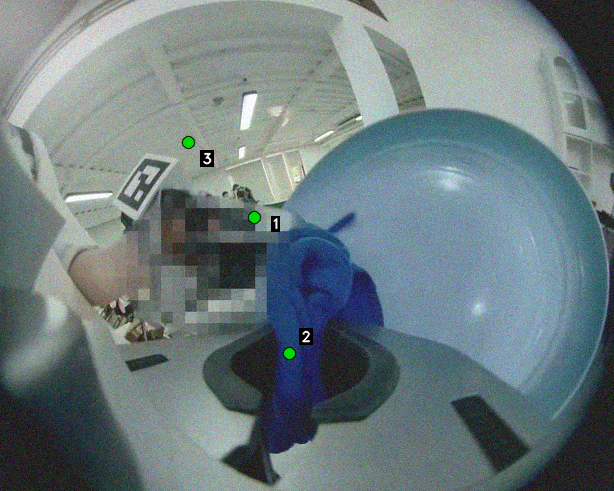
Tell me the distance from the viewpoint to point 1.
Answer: 5 inches
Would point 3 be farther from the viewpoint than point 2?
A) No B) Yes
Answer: B)
